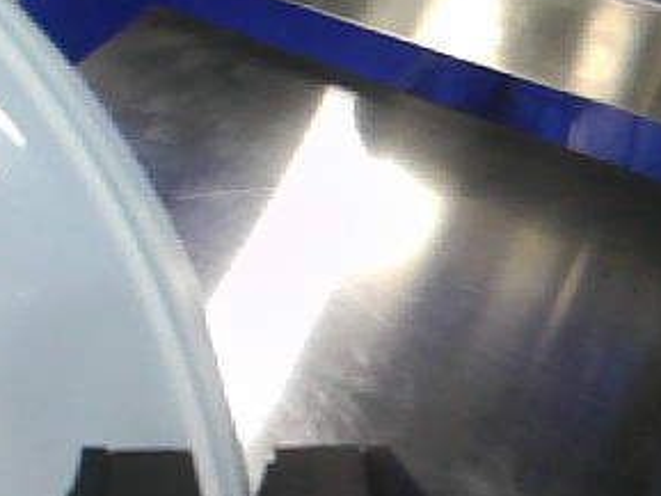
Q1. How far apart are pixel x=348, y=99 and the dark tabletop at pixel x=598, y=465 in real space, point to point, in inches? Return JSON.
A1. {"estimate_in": 9.7}

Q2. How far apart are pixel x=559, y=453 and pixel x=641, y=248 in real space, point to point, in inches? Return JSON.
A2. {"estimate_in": 4.7}

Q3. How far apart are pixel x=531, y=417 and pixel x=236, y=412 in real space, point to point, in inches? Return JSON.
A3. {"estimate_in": 4.7}

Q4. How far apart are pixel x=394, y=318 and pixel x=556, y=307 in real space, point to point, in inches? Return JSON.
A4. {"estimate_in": 2.8}

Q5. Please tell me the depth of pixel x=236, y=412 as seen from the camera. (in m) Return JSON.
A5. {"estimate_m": 0.462}

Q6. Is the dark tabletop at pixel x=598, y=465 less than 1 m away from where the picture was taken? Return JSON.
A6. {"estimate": true}

